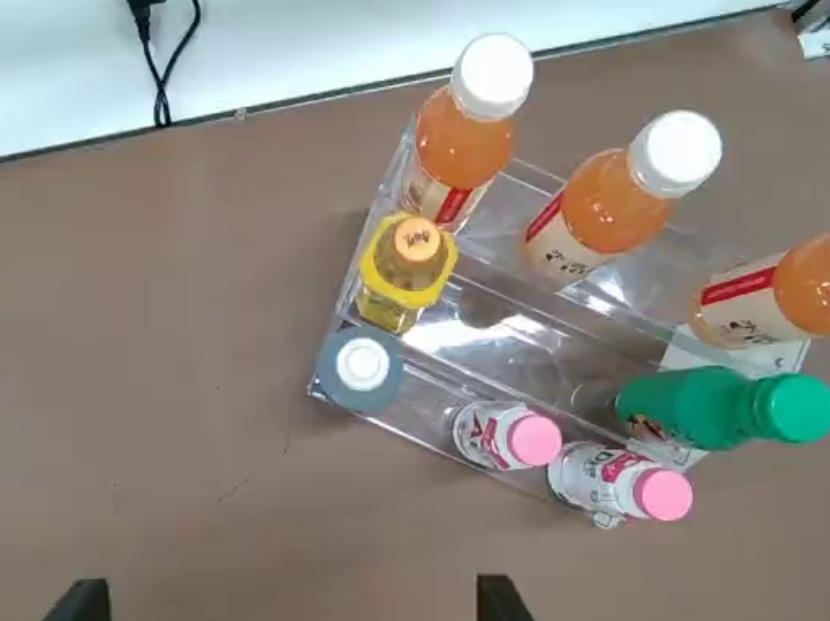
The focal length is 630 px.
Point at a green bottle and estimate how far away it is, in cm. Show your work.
Position in the image: (711, 408)
Edge pixels: (726, 369), (726, 448)
Size in pixels = 448 - 369 = 79 px
Physical size ≈ 5.8 cm
Depth = focal length × physical size / size in pixels = 630 × 5.8 / 79 = 46.3 cm
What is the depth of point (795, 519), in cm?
66.8
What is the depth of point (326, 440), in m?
0.684
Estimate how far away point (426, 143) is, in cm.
39.0
